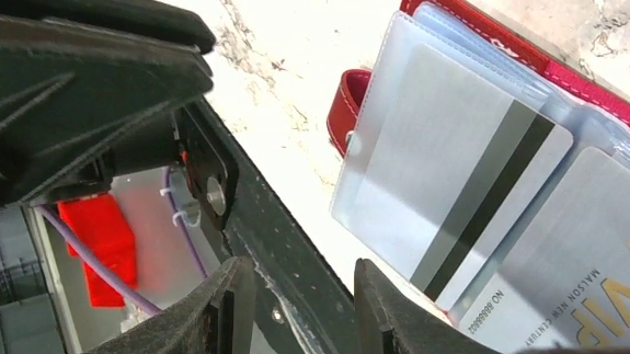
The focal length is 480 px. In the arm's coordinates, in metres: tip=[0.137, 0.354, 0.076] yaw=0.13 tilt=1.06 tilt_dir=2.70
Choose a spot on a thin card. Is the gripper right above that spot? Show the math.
Thin card: at (621, 275)
Spot straight below the gripper: (422, 228)
Gap right in the picture ≈ 0.068 m
Gap up in the picture ≈ 0.011 m, ignoring height (the point only appears below the landing spot because of the viewpoint)
Picture right, in the arm's axes = (cos(yaw), sin(yaw)) = (cos(0.13), sin(0.13)) = (0.992, 0.130)
Picture up, in the arm's axes = (-sin(yaw), cos(yaw)) = (-0.130, 0.992)
Move = gap right * picture right + gap up * picture up = 0.068 * (0.992, 0.130) + 0.011 * (-0.130, 0.992) = (0.066, 0.020) m
New position = tip + move = (0.137, 0.354) + (0.066, 0.020) = (0.203, 0.374) m
Distance to move = sqrt(0.066^2 + 0.020^2) = 0.069 m
Lined up (within 0.02 m)? 0.069 >= 0.02, so no
